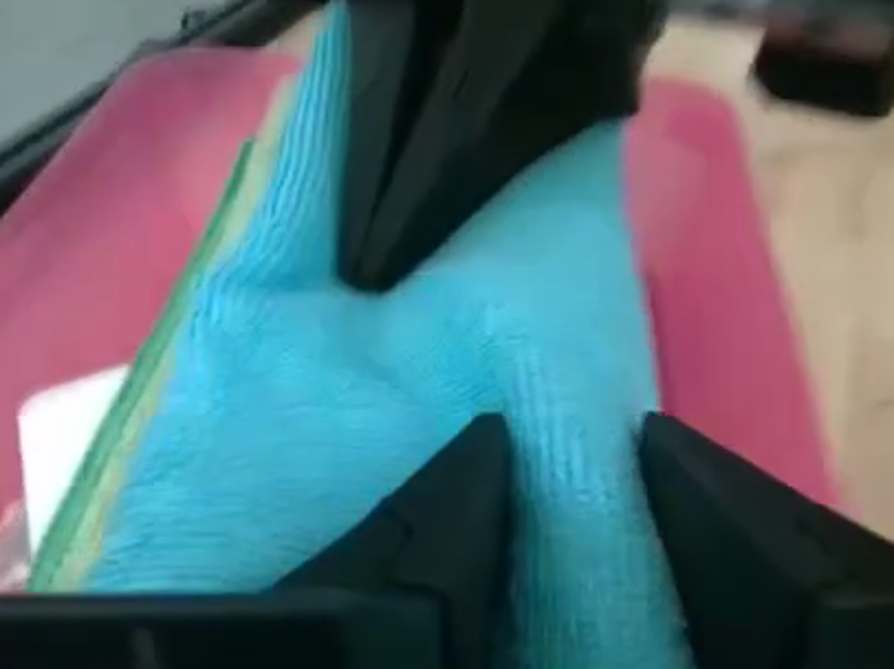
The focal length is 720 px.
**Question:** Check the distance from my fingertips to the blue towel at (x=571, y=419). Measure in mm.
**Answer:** 8 millimetres.

